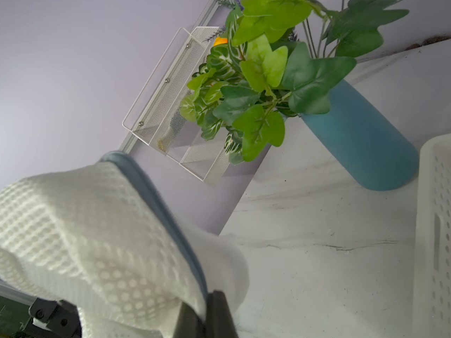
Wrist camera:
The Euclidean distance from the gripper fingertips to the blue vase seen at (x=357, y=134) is 35.8 centimeters.
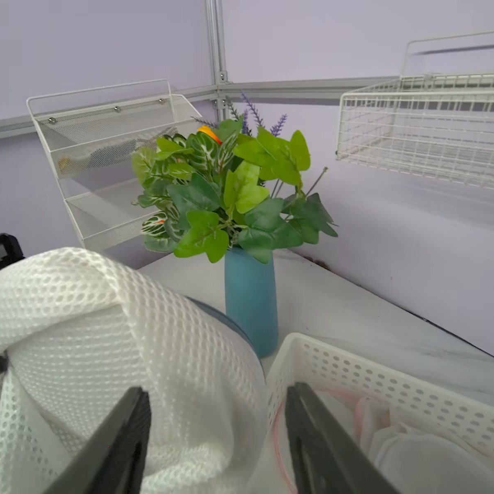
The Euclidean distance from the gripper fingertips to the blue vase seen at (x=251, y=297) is 35.6 centimeters.
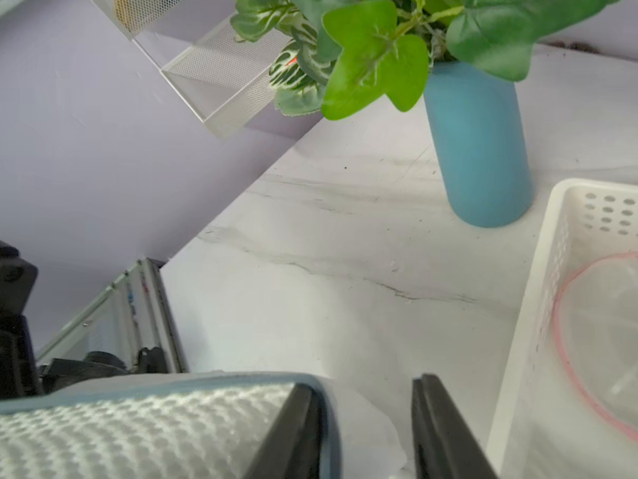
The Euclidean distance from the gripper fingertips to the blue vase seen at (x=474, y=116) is 26.4 centimeters.
